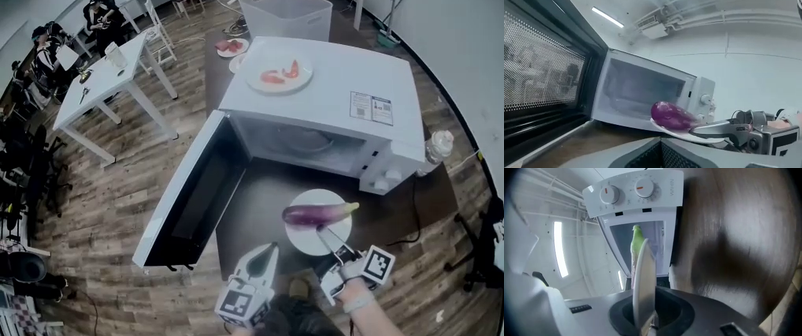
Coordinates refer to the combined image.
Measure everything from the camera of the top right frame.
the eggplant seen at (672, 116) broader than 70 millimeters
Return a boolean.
False
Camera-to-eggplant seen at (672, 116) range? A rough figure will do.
167 millimeters
